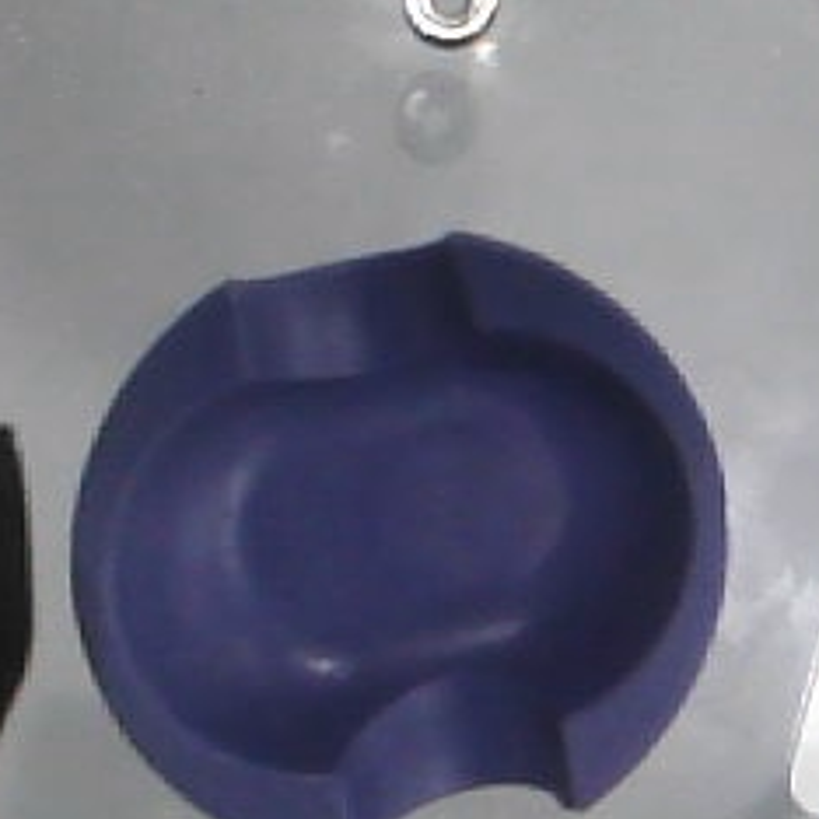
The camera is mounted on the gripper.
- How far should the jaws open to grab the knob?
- Maybe 6.1 centimetres.
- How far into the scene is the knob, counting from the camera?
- The depth is 16.7 centimetres.
